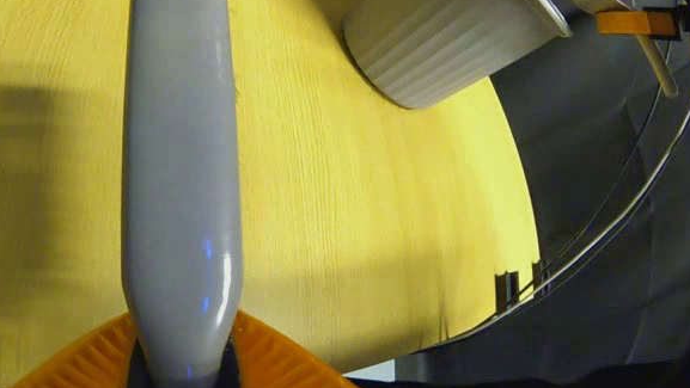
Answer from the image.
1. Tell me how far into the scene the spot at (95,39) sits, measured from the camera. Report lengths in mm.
It's 252 mm away.
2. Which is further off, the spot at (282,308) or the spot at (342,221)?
The spot at (342,221), I'd say.
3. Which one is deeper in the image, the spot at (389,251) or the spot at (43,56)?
The spot at (389,251) lies farther out.
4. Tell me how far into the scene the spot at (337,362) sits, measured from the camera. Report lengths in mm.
Its depth is about 326 mm.
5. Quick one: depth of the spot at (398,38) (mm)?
The camera is 414 mm from the spot at (398,38).
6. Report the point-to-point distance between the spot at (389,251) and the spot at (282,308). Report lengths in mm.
The distance is about 142 mm.
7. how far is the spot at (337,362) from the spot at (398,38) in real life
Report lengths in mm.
They're about 385 mm apart.
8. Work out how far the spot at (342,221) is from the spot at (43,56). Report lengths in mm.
Roughly 321 mm.
